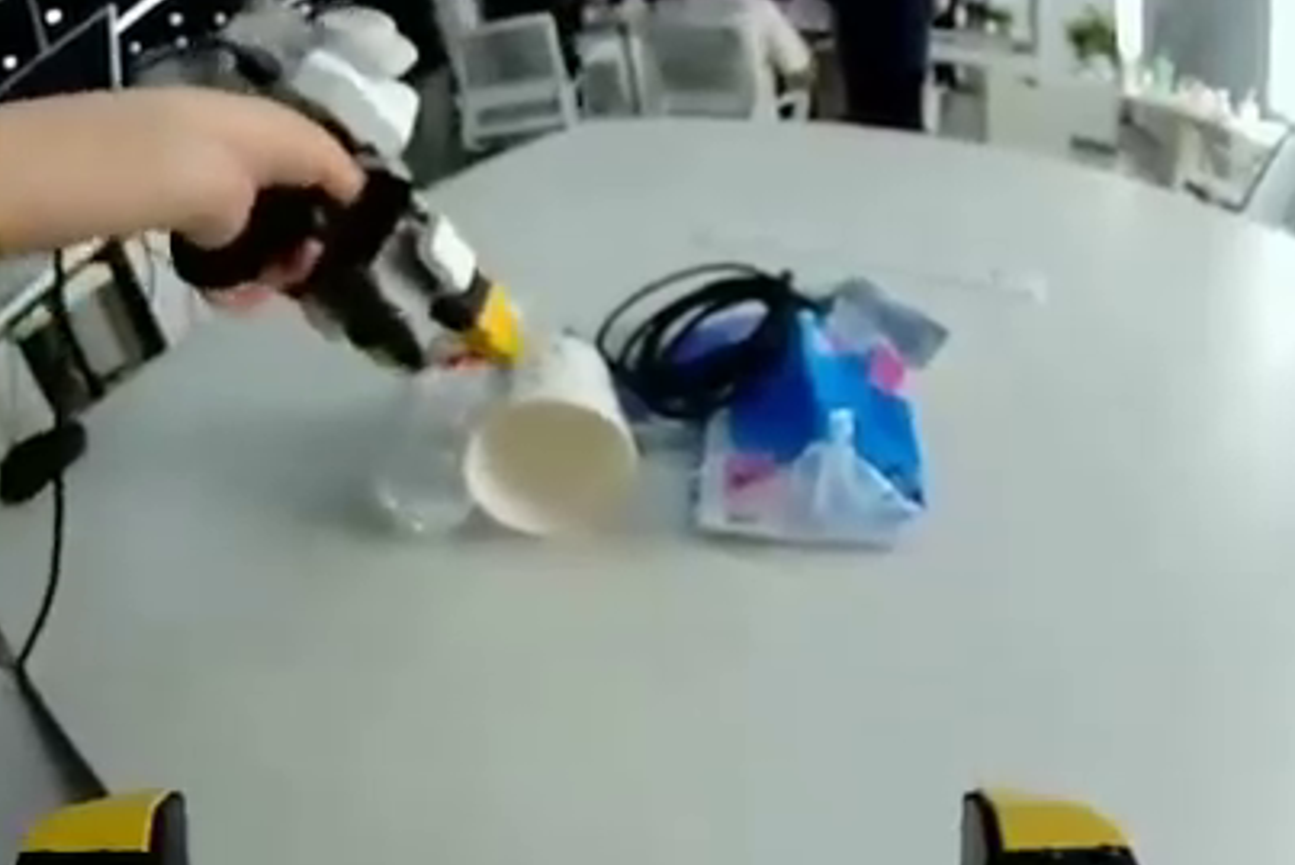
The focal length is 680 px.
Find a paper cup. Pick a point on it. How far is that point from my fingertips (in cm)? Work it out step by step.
Where the fingertips would meet: at (626, 783), depth ~ 12.8 cm
Paper cup: at (551, 451), depth ~ 28.3 cm
Forward = object depth - fingertip depth = 28.3 - 12.8 = 15.5 cm
Right of the fingertips ~ -1.9 cm
Down from the fingertips ~ -7.8 cm
Total distance = sqrt(forward**2 + right**2 + down**2) = sqrt(15.5**2 + (-1.9)**2 + (-7.8)**2) = 17.5 cm
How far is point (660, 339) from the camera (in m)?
0.38
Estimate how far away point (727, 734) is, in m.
0.22
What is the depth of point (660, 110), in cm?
228.3
